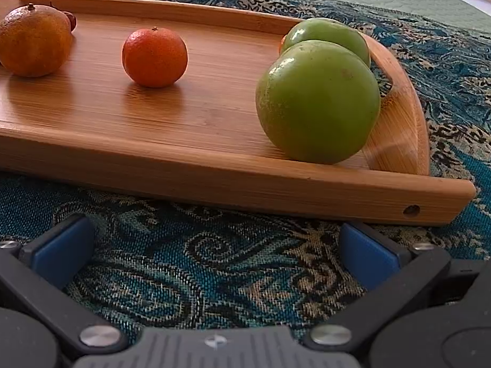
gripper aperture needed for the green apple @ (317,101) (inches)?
2.1 inches
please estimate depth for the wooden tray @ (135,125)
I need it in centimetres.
20.6 centimetres
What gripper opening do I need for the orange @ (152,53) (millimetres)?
40 millimetres
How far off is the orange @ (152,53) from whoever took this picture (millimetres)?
231 millimetres
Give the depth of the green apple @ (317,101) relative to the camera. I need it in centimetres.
16.2 centimetres
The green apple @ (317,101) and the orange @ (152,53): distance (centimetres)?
11.1 centimetres
